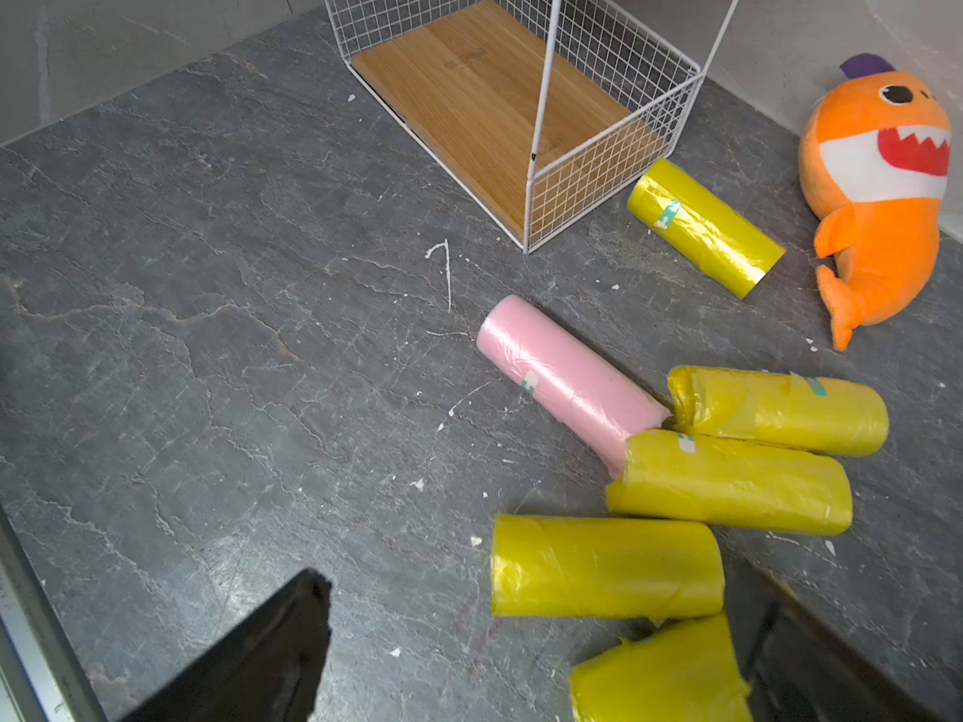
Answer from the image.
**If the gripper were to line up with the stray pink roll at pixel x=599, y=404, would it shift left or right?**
right

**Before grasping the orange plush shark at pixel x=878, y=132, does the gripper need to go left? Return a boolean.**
false

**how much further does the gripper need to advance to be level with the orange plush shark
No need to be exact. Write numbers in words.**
three hundred ten millimetres

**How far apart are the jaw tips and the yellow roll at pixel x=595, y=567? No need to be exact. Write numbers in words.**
one hundred fifty-four millimetres

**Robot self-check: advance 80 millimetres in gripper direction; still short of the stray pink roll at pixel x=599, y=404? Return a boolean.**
true

